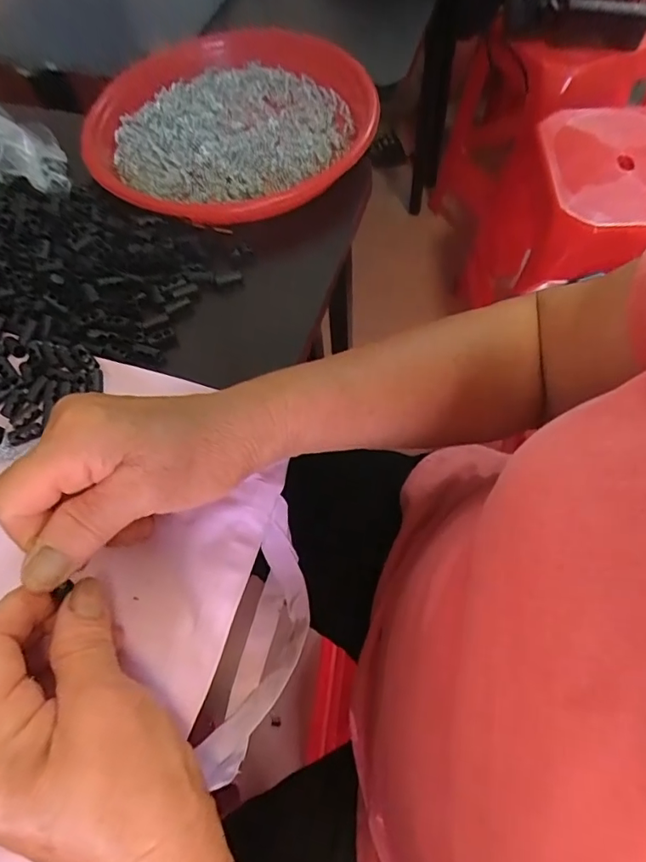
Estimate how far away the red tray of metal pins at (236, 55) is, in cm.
41.8
